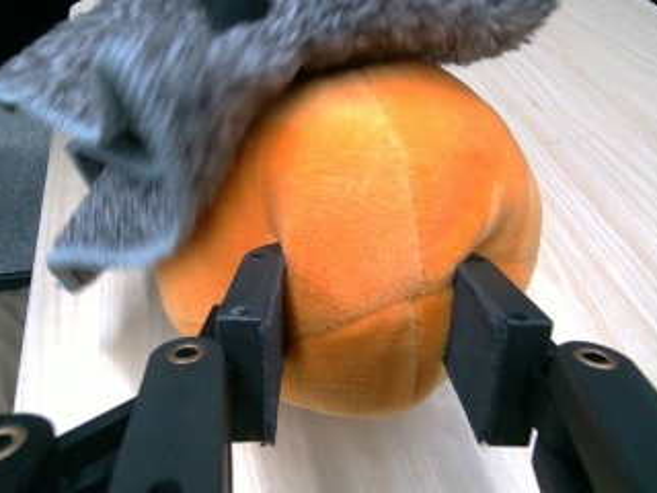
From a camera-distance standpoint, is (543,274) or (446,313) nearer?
(446,313)

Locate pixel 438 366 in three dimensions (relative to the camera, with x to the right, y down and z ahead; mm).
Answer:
(22, 25, 92)

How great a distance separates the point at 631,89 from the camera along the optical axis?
378mm

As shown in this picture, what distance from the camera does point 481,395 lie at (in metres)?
0.077

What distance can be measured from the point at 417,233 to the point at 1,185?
4.484ft

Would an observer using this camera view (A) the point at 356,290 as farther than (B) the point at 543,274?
No

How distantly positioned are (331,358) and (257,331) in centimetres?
2.6

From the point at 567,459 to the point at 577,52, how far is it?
1.477ft

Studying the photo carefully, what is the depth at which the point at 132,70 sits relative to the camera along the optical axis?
101 millimetres

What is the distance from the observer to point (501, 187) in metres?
0.091

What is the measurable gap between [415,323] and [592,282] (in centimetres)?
19.9

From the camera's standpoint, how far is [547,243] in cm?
25.6

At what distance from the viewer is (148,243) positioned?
0.383 feet

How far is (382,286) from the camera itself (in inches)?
3.31

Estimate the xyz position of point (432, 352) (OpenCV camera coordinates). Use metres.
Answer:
(0.020, 0.021, 0.089)

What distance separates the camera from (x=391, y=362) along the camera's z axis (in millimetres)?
87

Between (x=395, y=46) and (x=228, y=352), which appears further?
(x=395, y=46)
